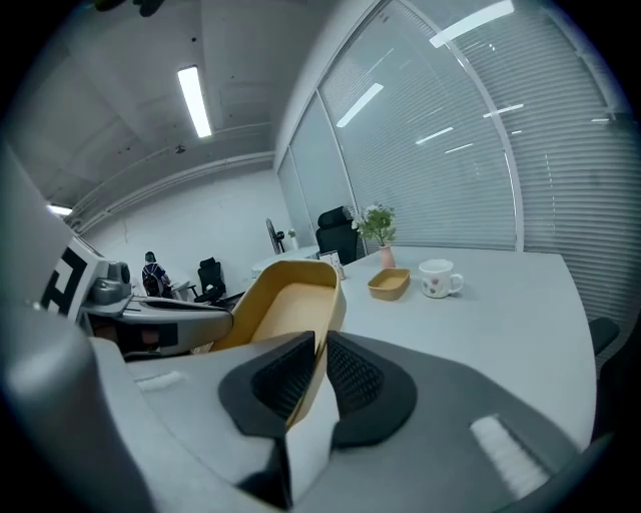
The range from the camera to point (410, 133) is 0.630 metres.
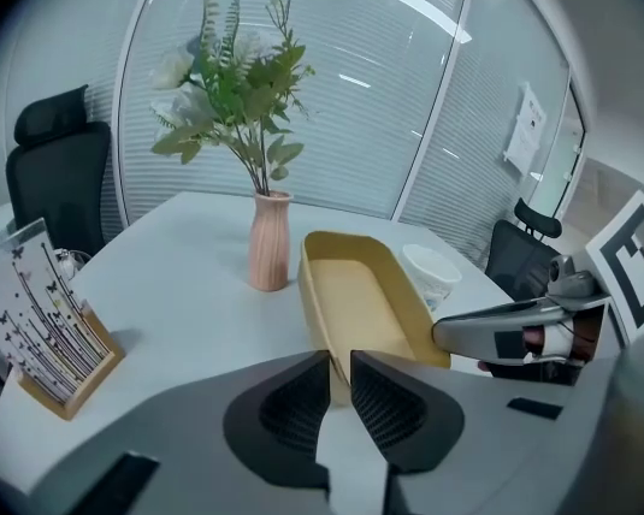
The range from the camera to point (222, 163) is 0.515 metres.
